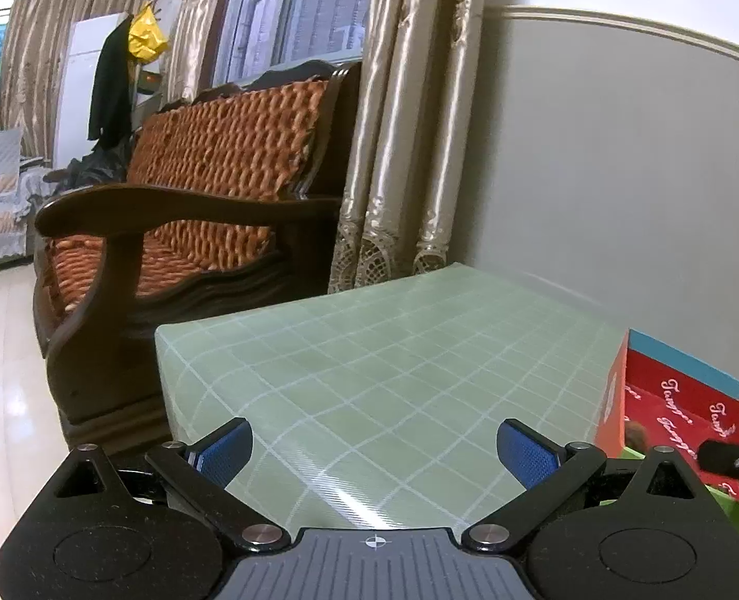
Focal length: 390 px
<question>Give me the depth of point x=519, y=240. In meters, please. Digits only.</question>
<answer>0.649</answer>
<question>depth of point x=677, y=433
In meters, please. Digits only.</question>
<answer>0.248</answer>
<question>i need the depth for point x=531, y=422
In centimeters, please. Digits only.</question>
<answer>25.1</answer>
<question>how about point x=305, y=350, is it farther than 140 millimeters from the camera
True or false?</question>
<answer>true</answer>
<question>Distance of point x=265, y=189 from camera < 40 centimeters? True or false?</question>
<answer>false</answer>
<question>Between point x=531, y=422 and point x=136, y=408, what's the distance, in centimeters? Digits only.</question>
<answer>61.6</answer>
